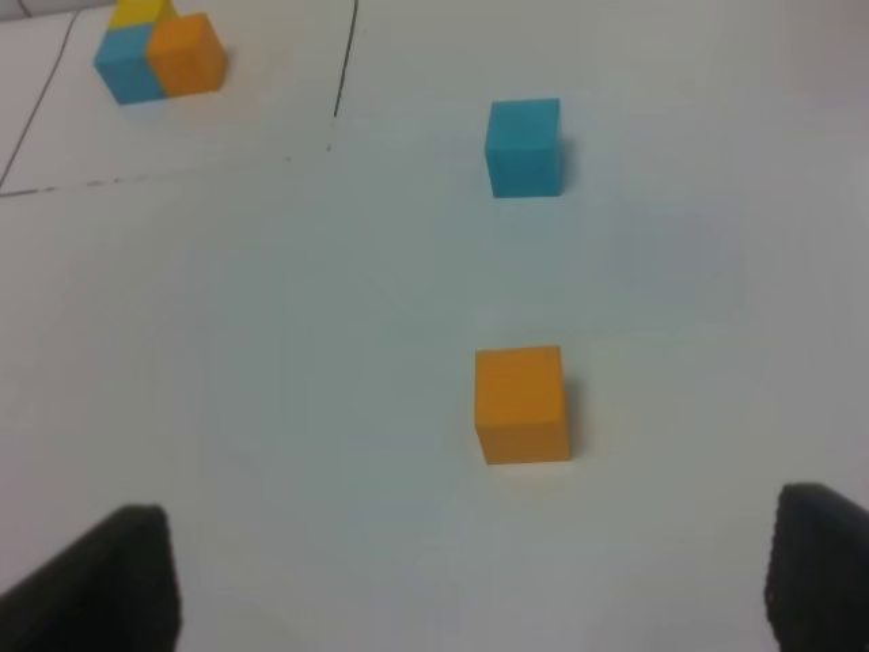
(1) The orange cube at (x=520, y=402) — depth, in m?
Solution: Close to 0.362 m.
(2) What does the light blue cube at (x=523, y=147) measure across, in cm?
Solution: Looks like 4.3 cm.
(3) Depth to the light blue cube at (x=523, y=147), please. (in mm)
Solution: Around 455 mm.
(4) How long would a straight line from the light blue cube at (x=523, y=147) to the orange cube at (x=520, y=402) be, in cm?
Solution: About 16.3 cm, straight-line.
